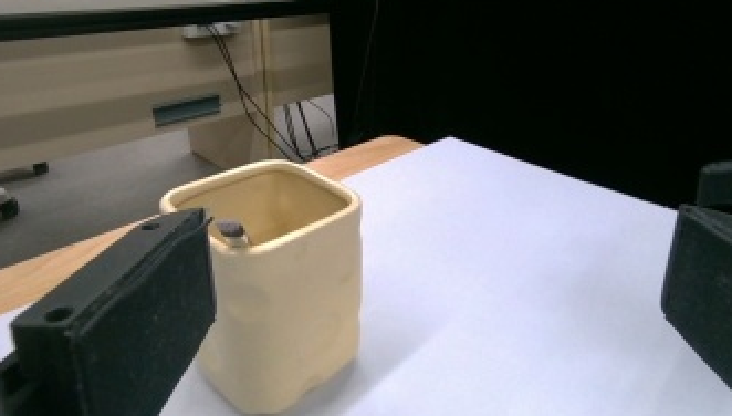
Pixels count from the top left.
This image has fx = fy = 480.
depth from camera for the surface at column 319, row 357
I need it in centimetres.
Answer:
25.8
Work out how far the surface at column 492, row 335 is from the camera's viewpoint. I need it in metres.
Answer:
0.314
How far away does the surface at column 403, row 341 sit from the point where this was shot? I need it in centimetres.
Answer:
31.0
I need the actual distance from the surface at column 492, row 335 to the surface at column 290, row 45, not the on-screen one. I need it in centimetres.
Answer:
150.0
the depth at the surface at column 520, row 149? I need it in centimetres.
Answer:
132.5
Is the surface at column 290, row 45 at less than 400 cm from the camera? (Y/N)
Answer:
Y
